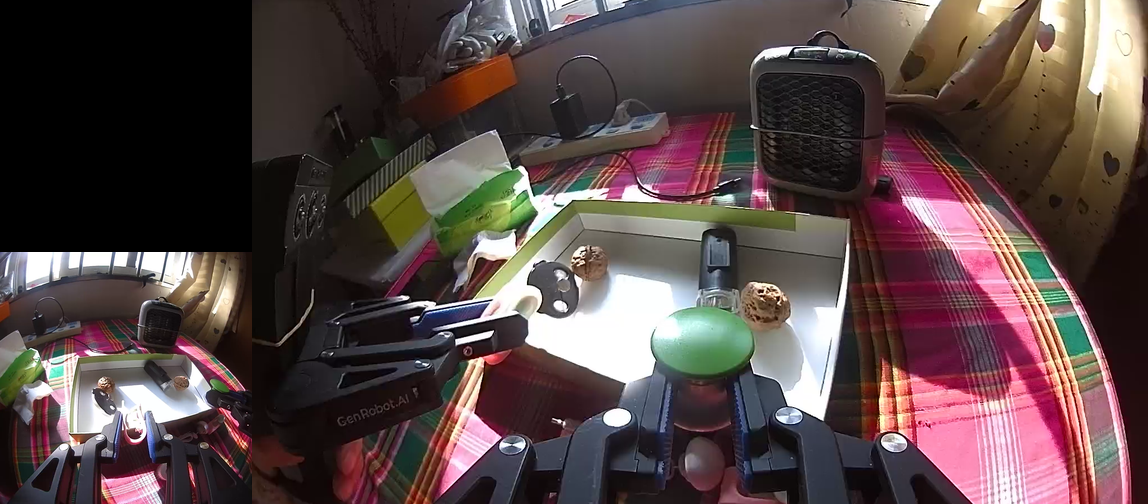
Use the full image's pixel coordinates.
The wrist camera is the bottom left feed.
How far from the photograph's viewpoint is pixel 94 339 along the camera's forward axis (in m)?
0.34

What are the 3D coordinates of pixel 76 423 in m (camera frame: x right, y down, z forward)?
(-0.070, 0.061, 0.147)

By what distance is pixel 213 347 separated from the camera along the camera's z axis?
74.2 cm

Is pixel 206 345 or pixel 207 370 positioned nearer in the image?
pixel 207 370

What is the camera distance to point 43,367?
0.23 m

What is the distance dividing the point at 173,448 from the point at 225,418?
218mm

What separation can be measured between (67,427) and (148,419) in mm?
127

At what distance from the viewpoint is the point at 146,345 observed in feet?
1.05

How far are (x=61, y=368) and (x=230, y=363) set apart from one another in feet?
3.65

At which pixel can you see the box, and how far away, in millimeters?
[74, 387], 170 millimeters

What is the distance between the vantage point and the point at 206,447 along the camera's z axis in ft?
0.18

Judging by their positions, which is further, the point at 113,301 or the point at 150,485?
the point at 113,301

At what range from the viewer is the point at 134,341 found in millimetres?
347

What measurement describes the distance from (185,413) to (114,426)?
5.87 inches

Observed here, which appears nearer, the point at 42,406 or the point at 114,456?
the point at 114,456

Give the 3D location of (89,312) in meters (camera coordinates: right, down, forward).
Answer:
(-0.174, -0.306, 0.477)

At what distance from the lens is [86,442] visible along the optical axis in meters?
0.07

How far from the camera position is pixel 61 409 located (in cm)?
17.2
